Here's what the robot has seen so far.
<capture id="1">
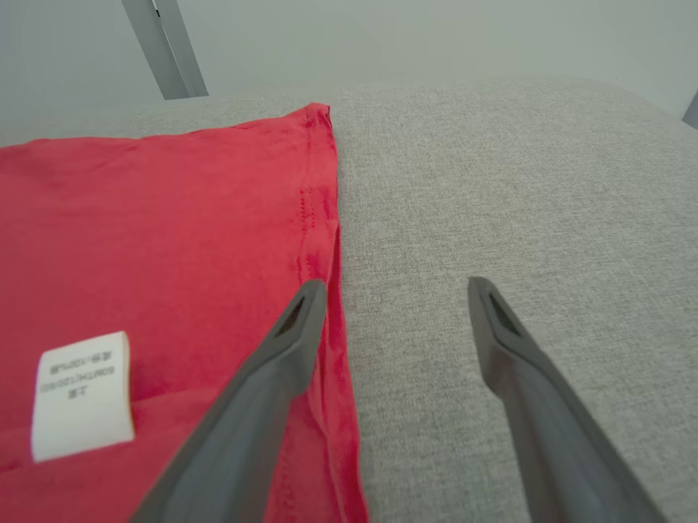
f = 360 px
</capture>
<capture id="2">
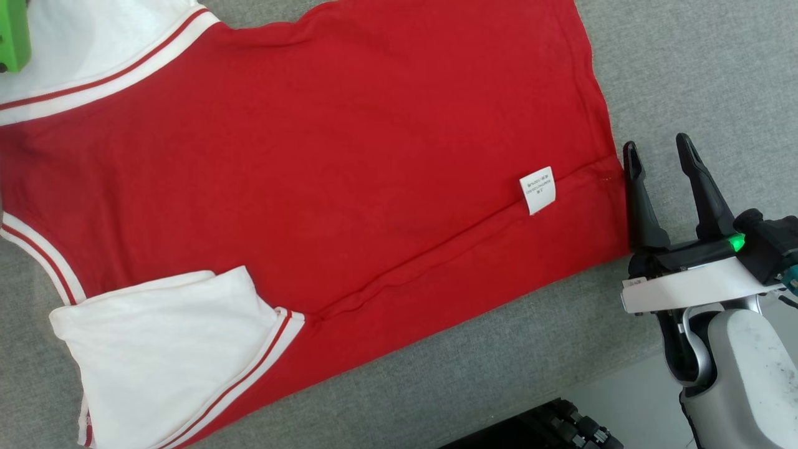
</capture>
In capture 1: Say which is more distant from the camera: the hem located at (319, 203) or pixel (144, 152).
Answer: Pixel (144, 152).
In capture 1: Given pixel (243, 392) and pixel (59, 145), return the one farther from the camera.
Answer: Pixel (59, 145).
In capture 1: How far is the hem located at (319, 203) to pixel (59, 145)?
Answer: Around 18.4 cm.
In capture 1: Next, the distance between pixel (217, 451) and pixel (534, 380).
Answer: Around 6.0 cm.
